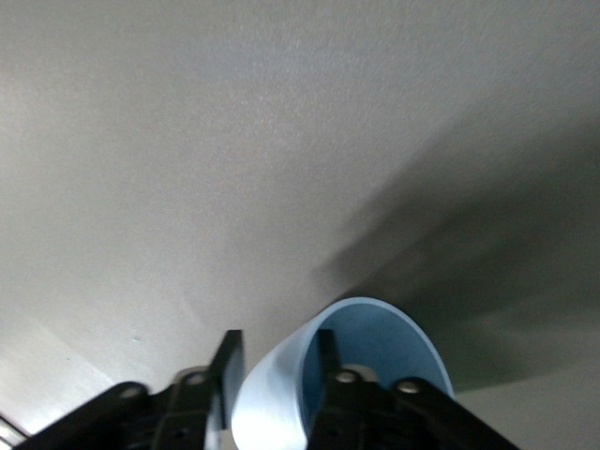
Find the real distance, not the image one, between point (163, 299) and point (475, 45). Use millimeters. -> 238 millimeters
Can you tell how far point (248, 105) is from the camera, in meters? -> 0.144 meters
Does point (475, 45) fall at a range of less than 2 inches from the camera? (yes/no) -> no
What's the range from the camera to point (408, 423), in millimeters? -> 103 millimeters
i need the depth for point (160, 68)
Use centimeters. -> 15.2 centimeters
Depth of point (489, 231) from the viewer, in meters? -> 0.130 meters
